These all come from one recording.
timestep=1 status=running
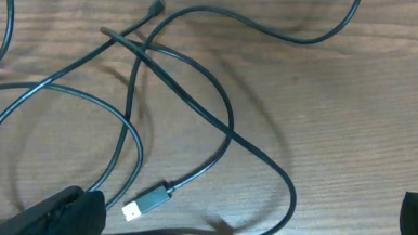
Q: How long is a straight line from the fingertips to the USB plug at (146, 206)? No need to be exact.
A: 23 cm
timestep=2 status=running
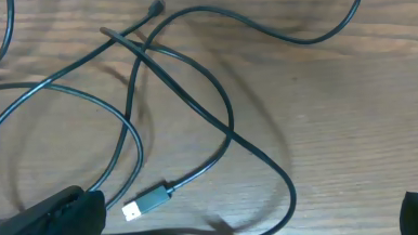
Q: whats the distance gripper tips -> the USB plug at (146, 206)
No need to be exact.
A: 23 cm
